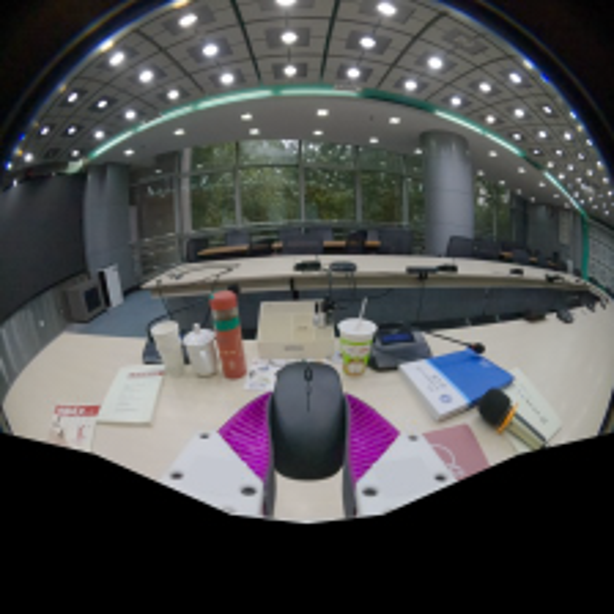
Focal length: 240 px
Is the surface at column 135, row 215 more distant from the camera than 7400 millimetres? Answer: nope
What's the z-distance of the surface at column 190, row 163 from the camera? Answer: It's about 413.0 centimetres away.
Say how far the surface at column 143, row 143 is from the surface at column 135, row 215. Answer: Just about 189.5 centimetres.
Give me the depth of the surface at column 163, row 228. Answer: It's about 445.0 centimetres away.
